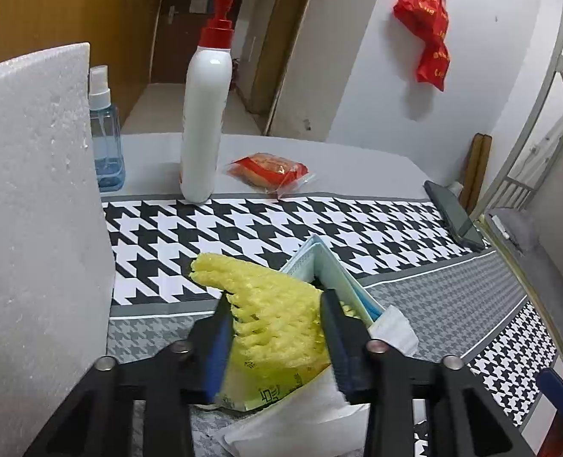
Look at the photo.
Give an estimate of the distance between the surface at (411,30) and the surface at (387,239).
Just about 1.283 meters.
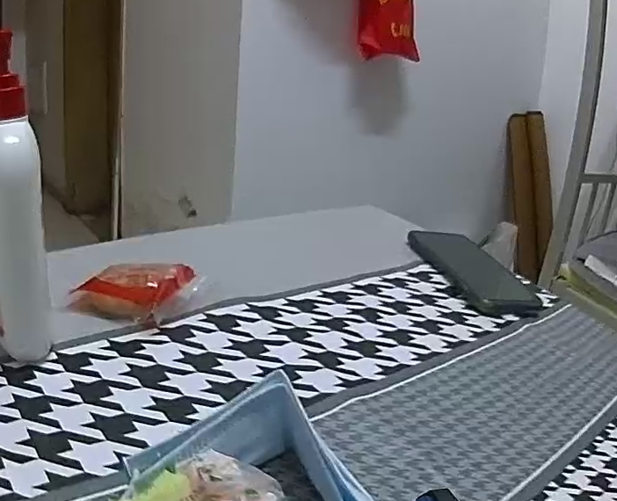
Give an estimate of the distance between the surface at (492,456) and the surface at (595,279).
Just about 1.325 meters.
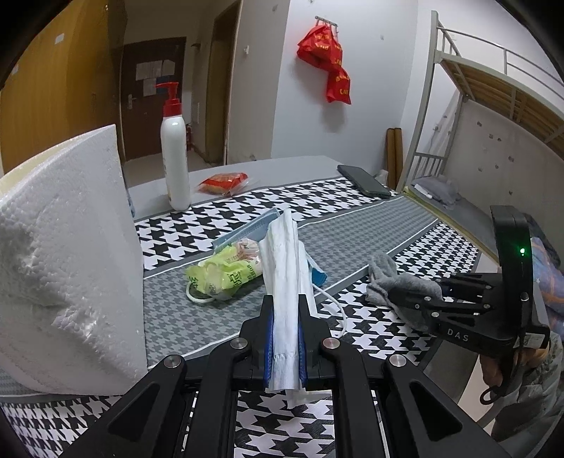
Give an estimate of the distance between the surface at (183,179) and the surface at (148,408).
Just about 0.301 meters.
